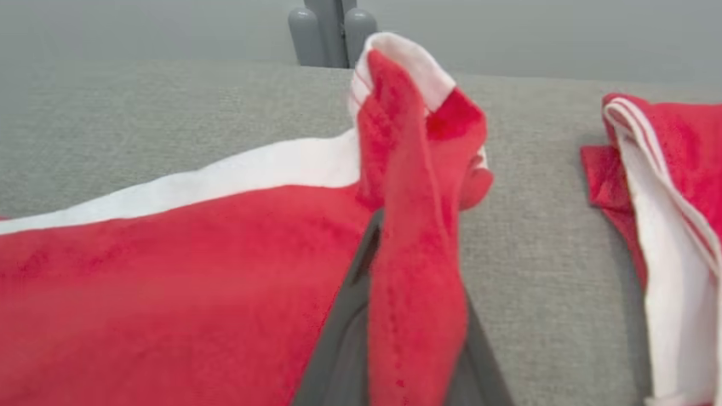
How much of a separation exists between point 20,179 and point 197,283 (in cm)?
13.8

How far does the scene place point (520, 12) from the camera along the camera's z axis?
46.2 cm

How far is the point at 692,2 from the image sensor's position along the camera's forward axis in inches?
16.05

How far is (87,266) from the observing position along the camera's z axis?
6.36 inches

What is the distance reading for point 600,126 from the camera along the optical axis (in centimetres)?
21.3

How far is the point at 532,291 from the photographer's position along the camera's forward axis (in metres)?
0.156

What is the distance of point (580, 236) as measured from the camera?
0.555 ft

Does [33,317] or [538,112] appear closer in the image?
[33,317]

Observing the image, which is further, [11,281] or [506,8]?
[506,8]

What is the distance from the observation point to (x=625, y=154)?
164 millimetres

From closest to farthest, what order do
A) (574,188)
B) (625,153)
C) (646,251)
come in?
1. (646,251)
2. (625,153)
3. (574,188)

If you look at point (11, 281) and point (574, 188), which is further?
point (574, 188)

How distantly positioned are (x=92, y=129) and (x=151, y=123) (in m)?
0.033

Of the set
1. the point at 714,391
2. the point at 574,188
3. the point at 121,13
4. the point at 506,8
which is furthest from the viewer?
the point at 121,13

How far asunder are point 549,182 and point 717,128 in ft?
0.239

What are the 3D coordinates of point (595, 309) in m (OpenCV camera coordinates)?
(0.089, 0.040, 0.149)

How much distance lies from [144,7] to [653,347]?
633 millimetres

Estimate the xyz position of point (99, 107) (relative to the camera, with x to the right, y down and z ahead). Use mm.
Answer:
(-153, -56, 258)

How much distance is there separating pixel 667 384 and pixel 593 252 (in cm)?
5.7

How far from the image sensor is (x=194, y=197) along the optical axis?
0.173 m

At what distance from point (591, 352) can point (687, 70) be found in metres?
0.509

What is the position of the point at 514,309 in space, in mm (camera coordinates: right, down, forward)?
(58, 40, 152)

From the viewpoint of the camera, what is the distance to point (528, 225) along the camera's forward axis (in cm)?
17.4
